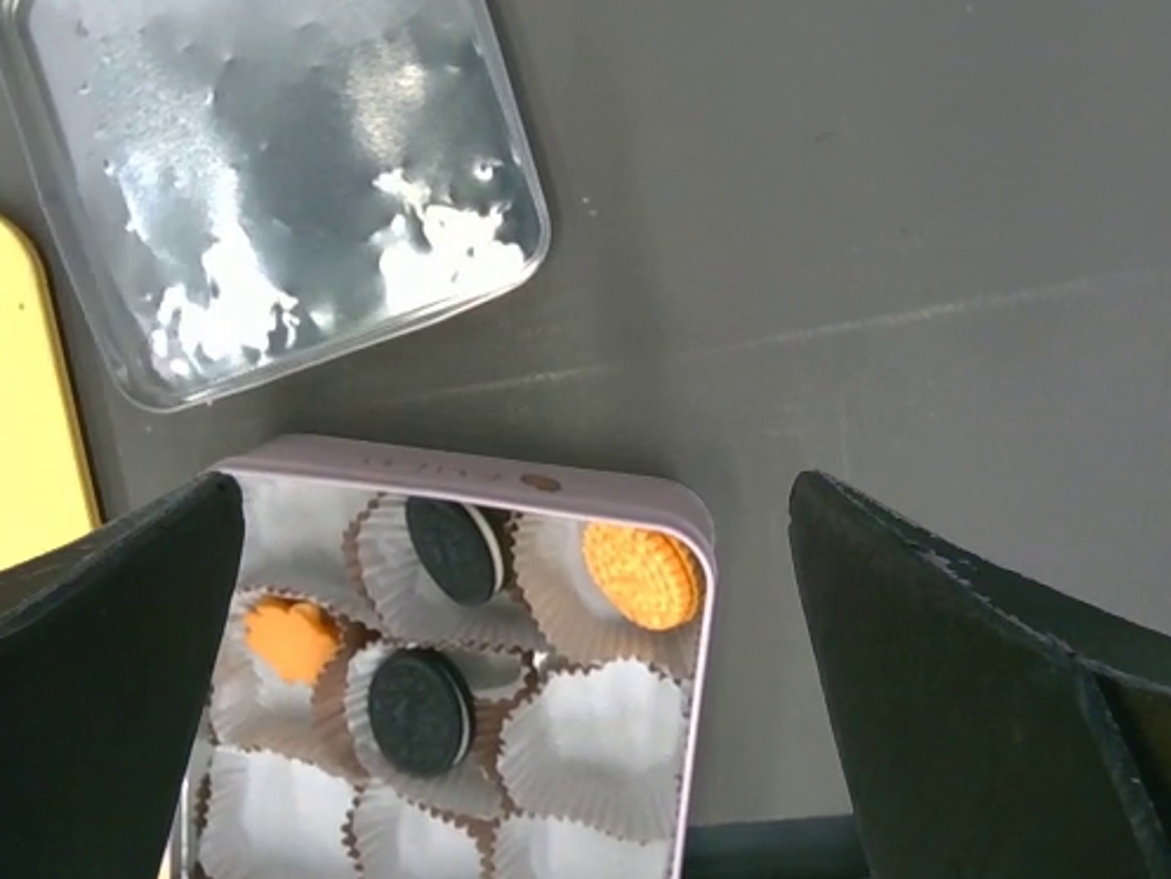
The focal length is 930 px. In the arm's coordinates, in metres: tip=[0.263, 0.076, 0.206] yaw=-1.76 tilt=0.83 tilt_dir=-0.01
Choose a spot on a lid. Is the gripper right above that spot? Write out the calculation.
Lid: at (250, 64)
Going straight down, the gripper lands at: (622, 391)
Error right in the image ≈ -0.140 m
Error up in the image ≈ 0.122 m
Image right, in the arm's axes = (cos(yaw), sin(yaw)) = (cos(-1.76), sin(-1.76)) = (-0.188, -0.982)
Image up, in the arm's axes = (-sin(yaw), cos(yaw)) = (0.982, -0.188)
Move = error right * image right + error up * image up = -0.140 * (-0.188, -0.982) + 0.122 * (0.982, -0.188) = (0.146, 0.115) m
New position = tip + move = (0.263, 0.076) + (0.146, 0.115) = (0.409, 0.191) m
Length of the move = sqrt(0.146^2 + 0.115^2) = 0.186 m
Lined up (within 0.02 m)? 0.186 >= 0.02, so no
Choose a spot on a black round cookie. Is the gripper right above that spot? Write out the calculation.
Black round cookie: at (420, 694)
Going straight down, the gripper lands at: (622, 391)
Error right in the image ≈ -0.068 m
Error up in the image ≈ -0.108 m
Image right, in the arm's axes = (cos(yaw), sin(yaw)) = (cos(-1.76), sin(-1.76)) = (-0.188, -0.982)
Image up, in the arm's axes = (-sin(yaw), cos(yaw)) = (0.982, -0.188)
Move = error right * image right + error up * image up = -0.068 * (-0.188, -0.982) + (-0.108) * (0.982, -0.188) = (-0.093, 0.087) m
New position = tip + move = (0.263, 0.076) + (-0.093, 0.087) = (0.170, 0.163) m
Length of the move = sqrt((-0.093)^2 + 0.087^2) = 0.127 m
Lined up (within 0.02 m)? 0.127 >= 0.02, so no
